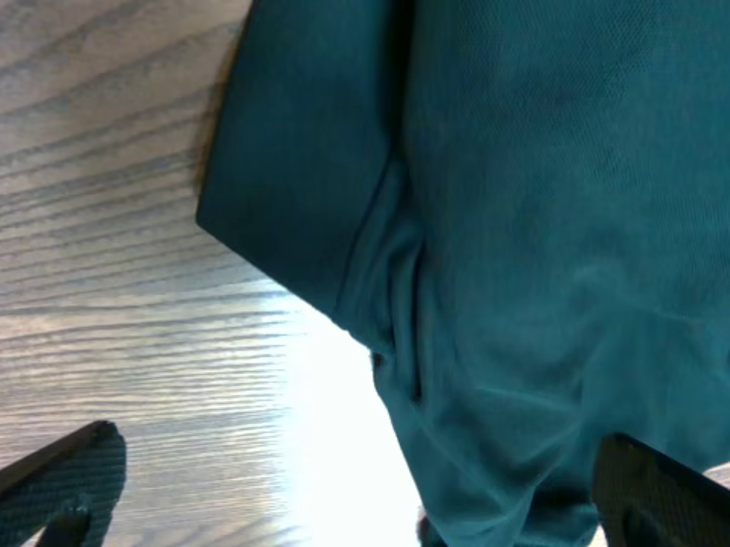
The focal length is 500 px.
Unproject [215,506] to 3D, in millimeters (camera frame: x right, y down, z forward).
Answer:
(-83, 130, 273)

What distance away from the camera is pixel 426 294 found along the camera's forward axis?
188 millimetres

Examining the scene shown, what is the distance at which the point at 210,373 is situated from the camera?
0.218m

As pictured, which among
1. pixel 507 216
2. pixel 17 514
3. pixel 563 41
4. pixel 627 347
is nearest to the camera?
pixel 17 514

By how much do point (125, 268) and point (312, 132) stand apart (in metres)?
0.088

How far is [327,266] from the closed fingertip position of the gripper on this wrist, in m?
0.100

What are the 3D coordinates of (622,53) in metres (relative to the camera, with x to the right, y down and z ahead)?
(0.076, -0.065, 0.145)

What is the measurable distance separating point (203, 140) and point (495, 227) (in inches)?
3.99

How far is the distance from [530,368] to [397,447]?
0.308 feet

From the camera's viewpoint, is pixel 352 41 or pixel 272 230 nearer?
pixel 352 41

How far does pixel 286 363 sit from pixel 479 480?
0.350ft

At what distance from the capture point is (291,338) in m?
0.212

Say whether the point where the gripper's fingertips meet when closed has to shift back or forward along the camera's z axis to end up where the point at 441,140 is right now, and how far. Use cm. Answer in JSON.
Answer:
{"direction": "forward", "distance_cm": 6.0}

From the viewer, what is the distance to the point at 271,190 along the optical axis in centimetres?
17.1

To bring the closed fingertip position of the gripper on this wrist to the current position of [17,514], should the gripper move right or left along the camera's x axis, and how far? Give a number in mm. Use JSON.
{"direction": "left", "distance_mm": 46}

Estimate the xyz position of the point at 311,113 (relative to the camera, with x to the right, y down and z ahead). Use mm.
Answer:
(-17, -51, 158)

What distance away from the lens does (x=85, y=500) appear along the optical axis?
82 millimetres

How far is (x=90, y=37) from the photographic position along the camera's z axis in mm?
142

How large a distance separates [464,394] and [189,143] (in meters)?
0.146

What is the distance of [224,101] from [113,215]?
5.8 cm

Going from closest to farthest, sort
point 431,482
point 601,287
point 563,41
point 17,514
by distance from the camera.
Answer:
point 17,514 < point 563,41 < point 601,287 < point 431,482

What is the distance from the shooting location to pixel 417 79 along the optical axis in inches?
5.83

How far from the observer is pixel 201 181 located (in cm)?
16.9

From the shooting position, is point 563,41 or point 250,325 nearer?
point 563,41

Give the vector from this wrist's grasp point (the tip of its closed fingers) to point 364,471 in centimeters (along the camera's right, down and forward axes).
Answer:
(0.1, 7.5, 17.5)

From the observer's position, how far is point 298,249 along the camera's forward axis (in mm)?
183

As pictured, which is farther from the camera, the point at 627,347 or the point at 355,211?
the point at 627,347
